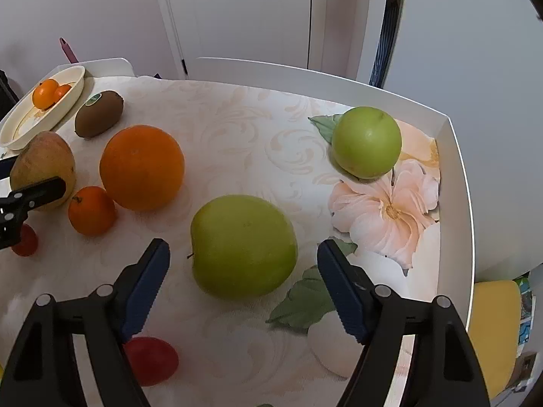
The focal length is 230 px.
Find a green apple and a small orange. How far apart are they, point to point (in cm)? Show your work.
Green apple: at (244, 241), depth ~ 9.3 cm
Small orange: at (92, 212), depth ~ 13.4 cm
Difference across the image ~ 10.3 cm
Depth difference = 13.4 - 9.3 = 4.1 cm
Total distance = sqrt(difference across the image**2 + depth difference**2) = sqrt(10.3**2 + 4.1**2) = 11.1 cm
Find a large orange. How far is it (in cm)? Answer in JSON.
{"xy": [142, 160], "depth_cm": 12.9}
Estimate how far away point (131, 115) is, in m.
0.229
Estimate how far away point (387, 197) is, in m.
0.146
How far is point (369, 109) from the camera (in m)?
0.134
